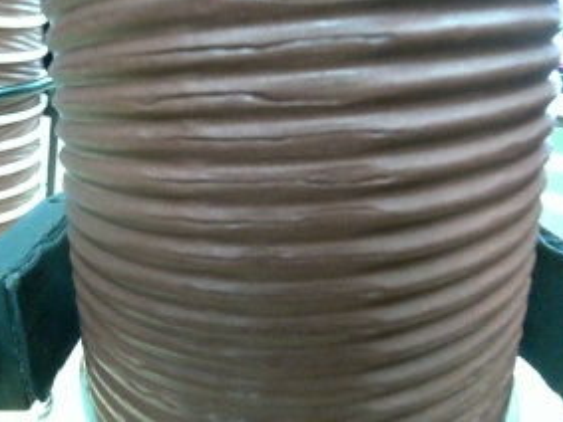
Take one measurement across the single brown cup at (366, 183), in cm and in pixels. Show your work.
Real size: about 6.7 cm
Edges: (66, 183), (544, 183)
Size in the image = 544 - 66 = 478 px
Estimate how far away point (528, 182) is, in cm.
5.7
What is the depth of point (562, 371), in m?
0.071
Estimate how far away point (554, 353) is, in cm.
7.2
